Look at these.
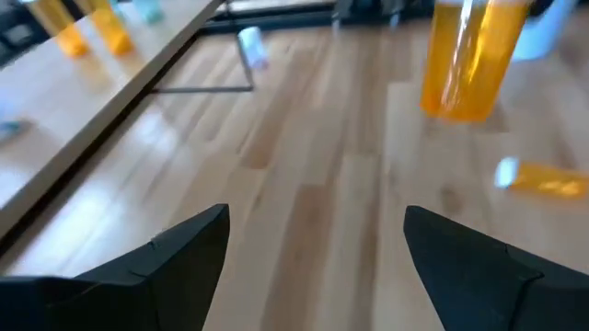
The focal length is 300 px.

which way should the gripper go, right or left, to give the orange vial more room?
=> left
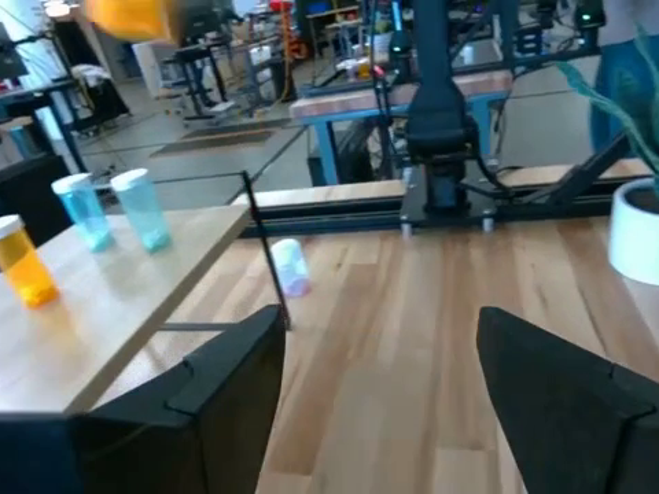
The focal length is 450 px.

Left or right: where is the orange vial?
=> left
